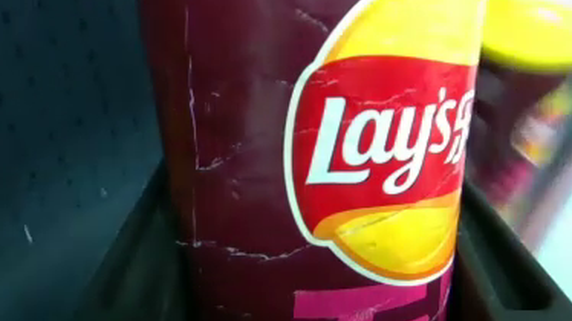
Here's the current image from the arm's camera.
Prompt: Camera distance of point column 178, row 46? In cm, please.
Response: 7.0 centimetres

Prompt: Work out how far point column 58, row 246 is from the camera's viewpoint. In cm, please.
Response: 41.8 centimetres

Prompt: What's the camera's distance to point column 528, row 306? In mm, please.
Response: 81 millimetres

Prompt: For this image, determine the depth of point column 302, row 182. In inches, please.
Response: 2.8 inches

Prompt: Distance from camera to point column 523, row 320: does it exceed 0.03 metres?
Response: yes

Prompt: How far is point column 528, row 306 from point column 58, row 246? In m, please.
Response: 0.411 metres

